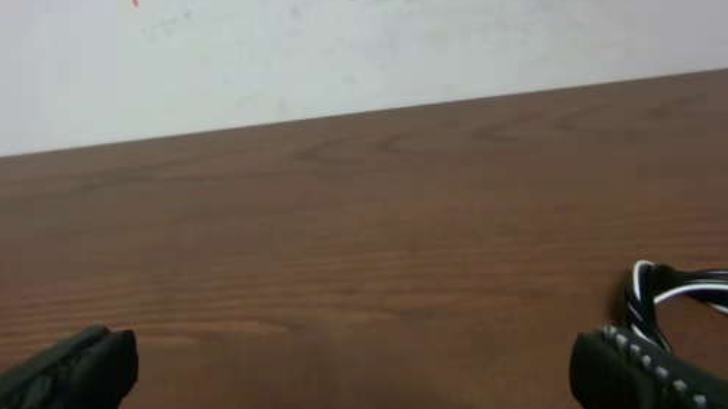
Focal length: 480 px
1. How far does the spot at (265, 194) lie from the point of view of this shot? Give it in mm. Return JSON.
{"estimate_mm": 469}
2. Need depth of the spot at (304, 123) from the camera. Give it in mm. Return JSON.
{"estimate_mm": 604}
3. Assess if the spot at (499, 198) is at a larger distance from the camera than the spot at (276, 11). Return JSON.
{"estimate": false}
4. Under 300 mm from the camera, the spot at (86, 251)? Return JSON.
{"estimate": false}
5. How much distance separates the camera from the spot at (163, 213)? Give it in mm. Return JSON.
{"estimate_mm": 458}
